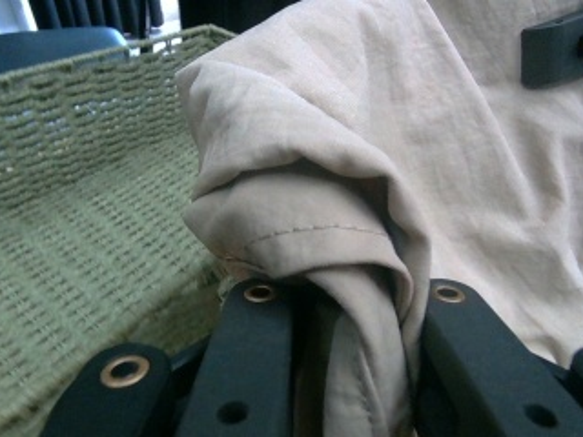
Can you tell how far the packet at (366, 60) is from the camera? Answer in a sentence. I don't see any packet in this image.
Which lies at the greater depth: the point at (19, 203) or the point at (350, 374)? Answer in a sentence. The point at (19, 203) is the more distant one.
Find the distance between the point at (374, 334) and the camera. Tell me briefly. 6.9 centimetres from the camera.
